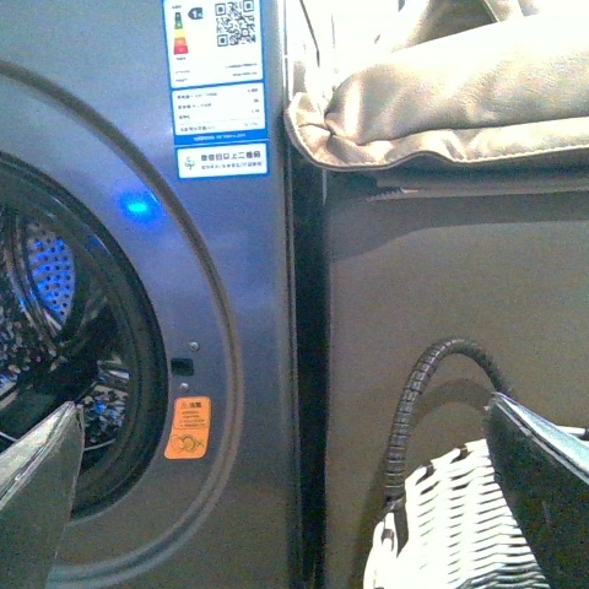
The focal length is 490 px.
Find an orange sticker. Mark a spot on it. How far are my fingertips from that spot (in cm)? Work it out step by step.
Where the fingertips would meet: at (271, 409), depth: about 10.0 cm
Orange sticker: at (188, 427), depth: about 40.5 cm
Ahead = object depth - fingertip depth = 40.5 - 10.0 = 30.5 cm
Right of the fingertips: about -4.5 cm
Down from the fingertips: about 8.3 cm
Distance = sqrt(ahead^2 + right^2 + down^2) = sqrt(30.5^2 + (-4.5)^2 + 8.3^2) = 31.9 cm
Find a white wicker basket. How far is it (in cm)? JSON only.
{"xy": [453, 515], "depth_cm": 32.6}
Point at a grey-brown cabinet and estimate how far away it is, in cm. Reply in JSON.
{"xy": [427, 281], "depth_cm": 33.8}
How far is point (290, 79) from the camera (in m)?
0.309
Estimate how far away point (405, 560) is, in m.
0.277
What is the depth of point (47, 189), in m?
0.369
